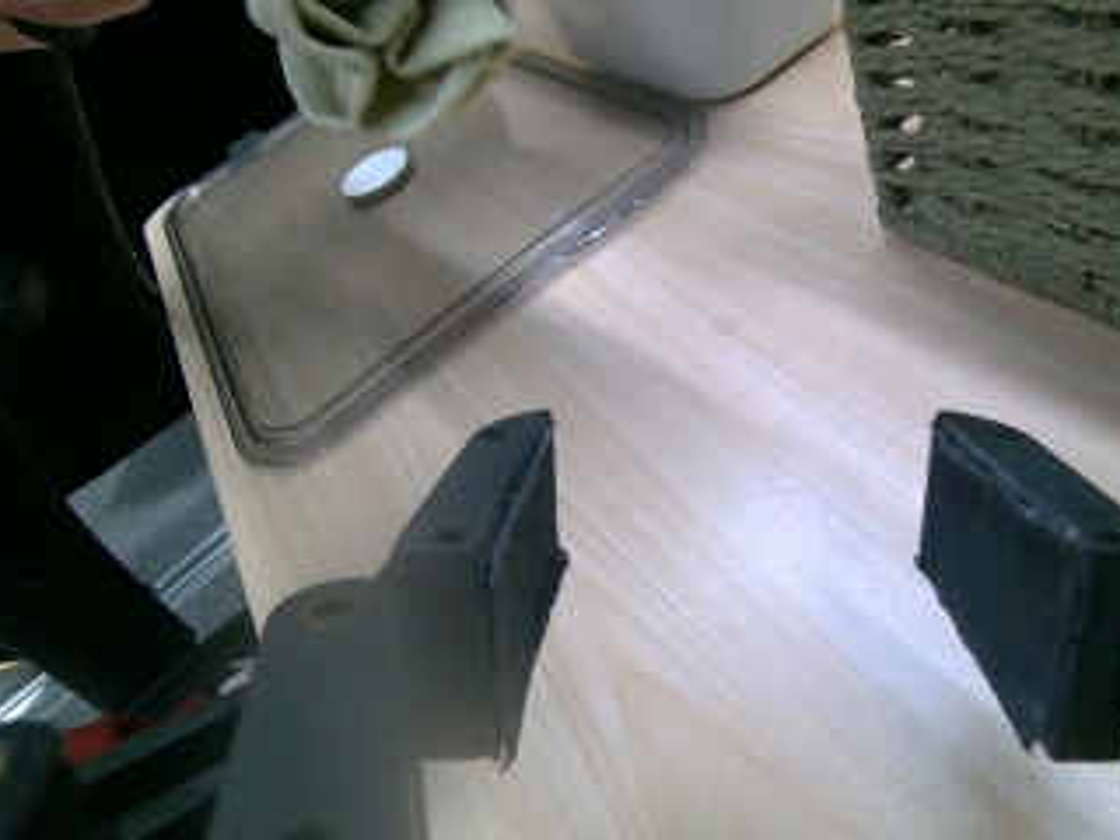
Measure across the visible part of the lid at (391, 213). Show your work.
Physical span ≈ 20.2 cm
Edge pixels: (208, 351), (583, 70)
Apparent span = sqrt((583 - 208)^2 + (351 - 70)^2) = 469 px
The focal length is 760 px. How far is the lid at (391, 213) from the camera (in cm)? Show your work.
Distance from the camera = focal length * physical span / apparent span = 760 * 20.2 / 469 = 32.7 cm
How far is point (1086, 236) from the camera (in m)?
0.156
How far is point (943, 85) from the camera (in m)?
0.161
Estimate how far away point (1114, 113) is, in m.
0.135
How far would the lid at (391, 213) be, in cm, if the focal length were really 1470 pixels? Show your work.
Distance from the camera = focal length * physical span / apparent span = 1470 * 20.2 / 469 = 63.3 cm
